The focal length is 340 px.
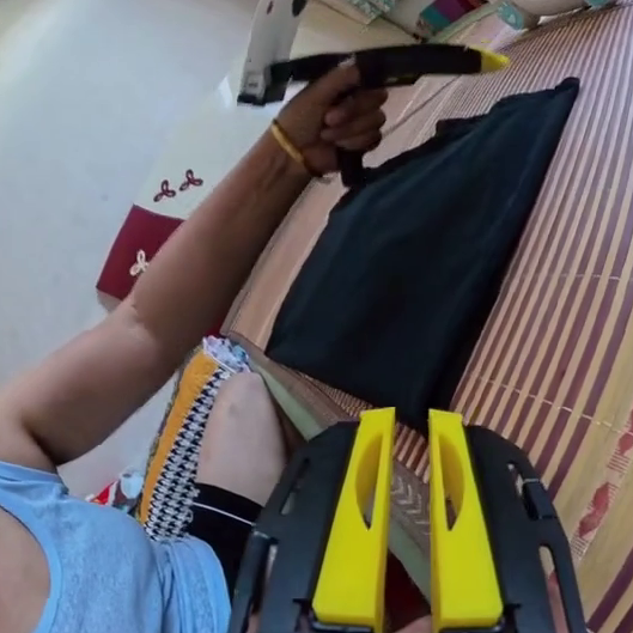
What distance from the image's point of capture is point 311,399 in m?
0.734

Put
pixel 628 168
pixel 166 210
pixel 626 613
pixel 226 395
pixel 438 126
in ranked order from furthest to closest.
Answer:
pixel 166 210 → pixel 226 395 → pixel 438 126 → pixel 628 168 → pixel 626 613

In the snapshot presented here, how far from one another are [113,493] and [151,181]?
6.533ft

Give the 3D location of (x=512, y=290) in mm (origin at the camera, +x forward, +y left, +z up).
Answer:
(310, -197, 36)

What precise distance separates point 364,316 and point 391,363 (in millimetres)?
165

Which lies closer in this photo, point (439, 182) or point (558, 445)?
point (558, 445)

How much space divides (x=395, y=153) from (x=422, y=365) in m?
0.853

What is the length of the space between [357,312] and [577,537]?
1.696 ft

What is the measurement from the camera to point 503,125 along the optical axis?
461 millimetres

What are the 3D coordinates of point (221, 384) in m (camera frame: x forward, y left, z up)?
(1.332, 0.383, -0.253)

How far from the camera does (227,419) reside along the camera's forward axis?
3.741 ft

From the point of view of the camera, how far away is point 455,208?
0.470m

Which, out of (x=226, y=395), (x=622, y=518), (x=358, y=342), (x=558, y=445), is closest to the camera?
(x=622, y=518)

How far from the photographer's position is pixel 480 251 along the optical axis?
0.362 metres

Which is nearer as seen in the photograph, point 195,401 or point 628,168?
point 628,168

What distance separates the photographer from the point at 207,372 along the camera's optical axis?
4.681 ft

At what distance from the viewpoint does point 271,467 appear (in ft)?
3.446

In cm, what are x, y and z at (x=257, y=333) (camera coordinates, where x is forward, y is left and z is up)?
(154.1, 26.3, -6.8)

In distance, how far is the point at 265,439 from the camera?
43.43 inches

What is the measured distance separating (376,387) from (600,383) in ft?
0.984

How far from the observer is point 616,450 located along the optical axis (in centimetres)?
13.9

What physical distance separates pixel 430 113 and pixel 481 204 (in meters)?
0.732

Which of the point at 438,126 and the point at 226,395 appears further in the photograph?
the point at 226,395
